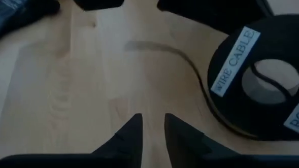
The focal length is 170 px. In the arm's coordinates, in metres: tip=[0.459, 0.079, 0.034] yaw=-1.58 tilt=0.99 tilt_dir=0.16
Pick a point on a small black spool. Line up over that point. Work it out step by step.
Small black spool: pixel (258, 84)
Going straight down, the gripper lands at: (160, 136)
Gap right in the picture: about 0.085 m
Gap up in the picture: about 0.036 m
Picture right, in the arm's axes = (cos(yaw), sin(yaw)) = (cos(-1.58), sin(-1.58)) = (-0.009, -1.000)
Picture up, in the arm's axes = (-sin(yaw), cos(yaw)) = (1.000, -0.009)
Move = gap right * picture right + gap up * picture up = 0.085 * (-0.009, -1.000) + 0.036 * (1.000, -0.009) = (0.035, -0.085) m
Target = tip + move = (0.459, 0.079) + (0.035, -0.085) = (0.494, -0.006) m
Length of the move = sqrt(0.035^2 + (-0.085)^2) = 0.092 m
Lined up already (within 0.02 m)? 0.092 >= 0.02, so no
